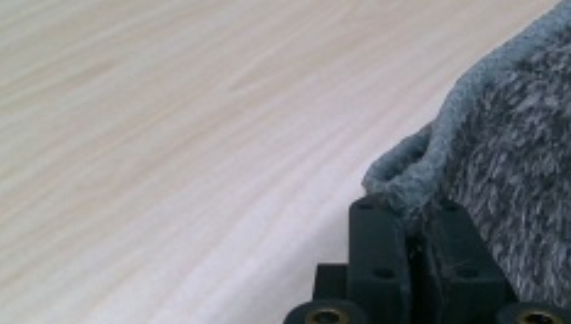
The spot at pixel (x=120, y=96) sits twenty-eight centimetres from the camera.
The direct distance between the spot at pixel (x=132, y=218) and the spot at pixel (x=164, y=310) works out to five centimetres.
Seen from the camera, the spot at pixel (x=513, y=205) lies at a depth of ten centimetres.
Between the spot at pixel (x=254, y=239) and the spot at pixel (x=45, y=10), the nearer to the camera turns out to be the spot at pixel (x=254, y=239).
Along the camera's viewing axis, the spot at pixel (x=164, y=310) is twenty-one centimetres out.
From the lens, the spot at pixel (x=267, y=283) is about twenty-one centimetres away.
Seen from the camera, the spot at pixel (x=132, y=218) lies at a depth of twenty-four centimetres.
